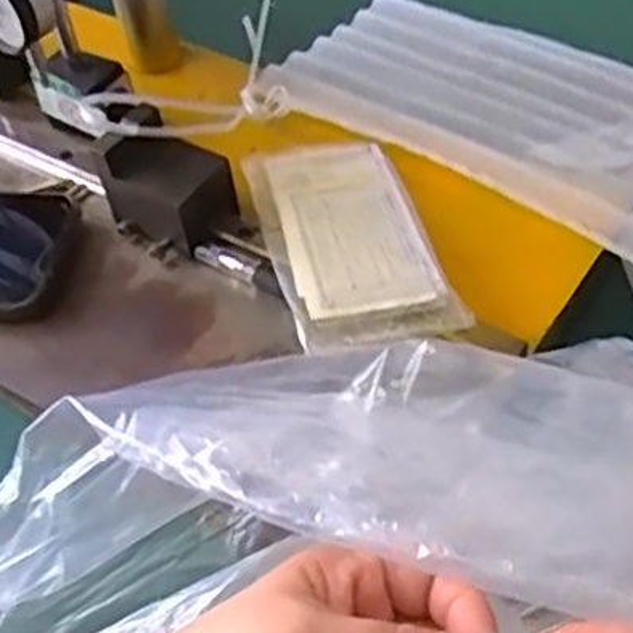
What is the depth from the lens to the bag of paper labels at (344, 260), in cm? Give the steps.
Edge pixels: (322, 145), (390, 340)
Physical size across the line of sight ~ 9.9 cm
Size in the image = sqrt((390 - 322)**2 + (340 - 145)**2) = 207 px
Focal length ~ 920 px
Depth = focal length * physical size / size in the image = 920 * 9.9 / 207 = 44.0 cm
